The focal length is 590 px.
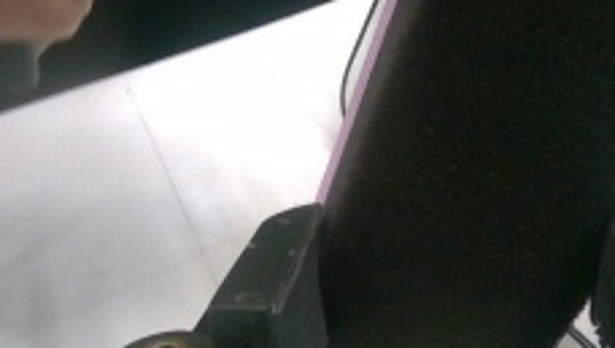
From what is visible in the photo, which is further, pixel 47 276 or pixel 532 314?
pixel 47 276

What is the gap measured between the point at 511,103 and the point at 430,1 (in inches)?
0.69

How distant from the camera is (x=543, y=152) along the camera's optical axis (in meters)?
0.08

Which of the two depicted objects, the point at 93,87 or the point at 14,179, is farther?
the point at 93,87

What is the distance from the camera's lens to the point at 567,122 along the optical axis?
7.8cm

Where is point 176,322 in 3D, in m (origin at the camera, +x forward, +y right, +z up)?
(0.260, -0.055, -0.064)

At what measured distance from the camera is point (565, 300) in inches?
3.53

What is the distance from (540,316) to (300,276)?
4.2 cm

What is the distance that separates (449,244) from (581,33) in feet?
0.12

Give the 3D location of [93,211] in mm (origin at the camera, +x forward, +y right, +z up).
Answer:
(346, -115, -22)

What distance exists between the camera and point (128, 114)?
43.3 cm

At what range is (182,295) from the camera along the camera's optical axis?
0.27 meters

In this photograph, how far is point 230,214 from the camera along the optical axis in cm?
31.2

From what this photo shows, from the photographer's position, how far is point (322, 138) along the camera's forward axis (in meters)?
0.35

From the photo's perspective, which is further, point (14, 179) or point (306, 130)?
point (14, 179)

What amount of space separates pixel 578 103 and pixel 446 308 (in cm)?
3.9

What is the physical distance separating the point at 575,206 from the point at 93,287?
0.26m

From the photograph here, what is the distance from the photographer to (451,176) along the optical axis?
0.275ft

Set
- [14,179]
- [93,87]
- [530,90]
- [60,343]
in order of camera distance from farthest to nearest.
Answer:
[93,87] > [14,179] > [60,343] > [530,90]

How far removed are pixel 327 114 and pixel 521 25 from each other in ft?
0.97

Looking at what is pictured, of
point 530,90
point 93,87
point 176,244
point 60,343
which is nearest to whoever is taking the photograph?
point 530,90

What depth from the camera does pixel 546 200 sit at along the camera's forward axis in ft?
0.27

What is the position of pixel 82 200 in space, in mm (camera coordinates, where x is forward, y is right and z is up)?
(357, -124, -16)
